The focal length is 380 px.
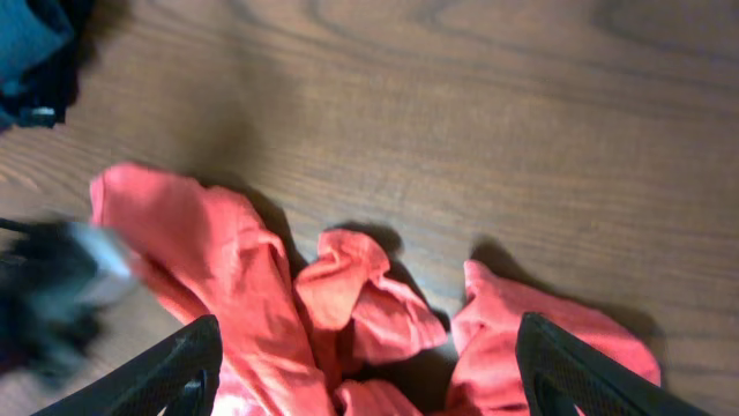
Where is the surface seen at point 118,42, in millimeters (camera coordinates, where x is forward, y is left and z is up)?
(407, 271, 180)

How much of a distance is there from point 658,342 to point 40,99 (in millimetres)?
608

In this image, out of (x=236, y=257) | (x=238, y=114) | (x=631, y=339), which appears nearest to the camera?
(x=631, y=339)

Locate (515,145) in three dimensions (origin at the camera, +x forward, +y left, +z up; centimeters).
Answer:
(29.7, -11.9, 4.9)

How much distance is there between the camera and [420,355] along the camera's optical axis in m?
0.318

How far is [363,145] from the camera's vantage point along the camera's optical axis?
0.331 metres

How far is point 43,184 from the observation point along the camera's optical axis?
1.443 ft

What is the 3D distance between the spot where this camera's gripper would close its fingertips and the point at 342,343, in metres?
0.249

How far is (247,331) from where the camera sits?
0.306 metres

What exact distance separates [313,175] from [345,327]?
0.139 meters

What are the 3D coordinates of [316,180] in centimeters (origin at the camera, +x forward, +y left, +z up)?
(34.4, 4.5, 2.3)

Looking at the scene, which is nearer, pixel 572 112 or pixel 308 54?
pixel 572 112

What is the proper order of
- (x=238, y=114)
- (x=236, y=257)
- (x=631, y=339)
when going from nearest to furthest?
(x=631, y=339), (x=236, y=257), (x=238, y=114)

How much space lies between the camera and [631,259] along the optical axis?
27.5 cm

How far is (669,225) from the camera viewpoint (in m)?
0.268

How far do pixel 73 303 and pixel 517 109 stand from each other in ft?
1.160

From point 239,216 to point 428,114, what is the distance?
0.190 meters

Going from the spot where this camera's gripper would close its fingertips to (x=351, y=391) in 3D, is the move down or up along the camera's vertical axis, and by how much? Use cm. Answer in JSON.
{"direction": "down", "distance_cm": 10.8}

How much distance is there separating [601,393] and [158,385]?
0.078m

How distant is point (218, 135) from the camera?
1.222ft

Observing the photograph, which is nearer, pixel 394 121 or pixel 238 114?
pixel 394 121

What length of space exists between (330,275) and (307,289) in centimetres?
2.2

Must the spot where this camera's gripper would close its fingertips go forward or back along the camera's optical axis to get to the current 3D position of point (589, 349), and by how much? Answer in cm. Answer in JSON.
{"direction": "back", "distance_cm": 2.2}

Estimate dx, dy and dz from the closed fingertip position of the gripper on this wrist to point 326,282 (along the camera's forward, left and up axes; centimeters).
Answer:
(21.5, 3.3, -2.8)

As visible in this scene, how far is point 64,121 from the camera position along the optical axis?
1.405ft

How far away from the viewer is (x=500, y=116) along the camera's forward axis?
0.300 m

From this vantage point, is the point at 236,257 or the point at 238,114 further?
the point at 238,114
